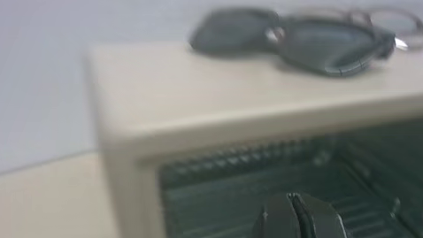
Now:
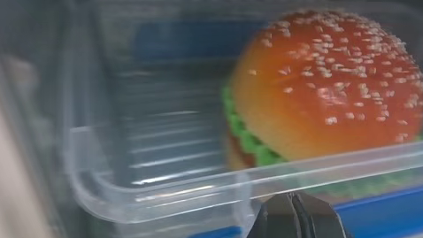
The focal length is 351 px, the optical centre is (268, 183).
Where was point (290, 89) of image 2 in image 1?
hidden
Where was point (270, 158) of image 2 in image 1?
out of view
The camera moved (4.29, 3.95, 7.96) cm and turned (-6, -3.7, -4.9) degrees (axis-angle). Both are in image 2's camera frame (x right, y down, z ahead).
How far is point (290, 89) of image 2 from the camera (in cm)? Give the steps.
In image 1: hidden, so can't triangulate
Depth ≈ 16.3 cm
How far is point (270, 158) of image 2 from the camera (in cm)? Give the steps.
In image 1: out of view, so can't triangulate
Depth ≈ 17.5 cm
